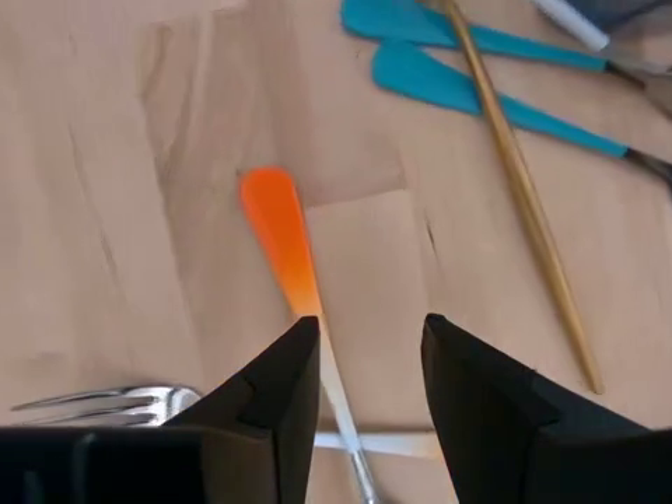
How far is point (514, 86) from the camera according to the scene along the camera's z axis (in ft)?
0.553

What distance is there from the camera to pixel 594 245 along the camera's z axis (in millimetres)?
172

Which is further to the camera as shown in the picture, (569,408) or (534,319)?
(534,319)

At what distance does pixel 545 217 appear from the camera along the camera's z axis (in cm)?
17.1

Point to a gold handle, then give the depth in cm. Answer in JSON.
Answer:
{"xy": [525, 196], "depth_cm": 17.0}

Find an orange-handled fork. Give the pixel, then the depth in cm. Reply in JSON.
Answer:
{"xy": [284, 259], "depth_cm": 17.2}

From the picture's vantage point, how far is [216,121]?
0.171 metres

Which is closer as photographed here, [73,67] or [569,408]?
[569,408]

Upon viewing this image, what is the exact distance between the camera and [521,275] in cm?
17.2

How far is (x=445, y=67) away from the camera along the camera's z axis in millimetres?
167

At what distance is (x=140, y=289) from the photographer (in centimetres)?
17.4

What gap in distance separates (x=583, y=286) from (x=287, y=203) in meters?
0.116

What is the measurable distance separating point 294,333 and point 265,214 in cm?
8.6

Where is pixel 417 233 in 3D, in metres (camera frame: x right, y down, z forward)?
(0.031, -0.007, 0.172)

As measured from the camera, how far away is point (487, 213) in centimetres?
17.1

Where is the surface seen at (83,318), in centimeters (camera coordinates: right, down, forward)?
(-9.8, 2.6, 17.5)

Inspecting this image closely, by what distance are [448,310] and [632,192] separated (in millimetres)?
81
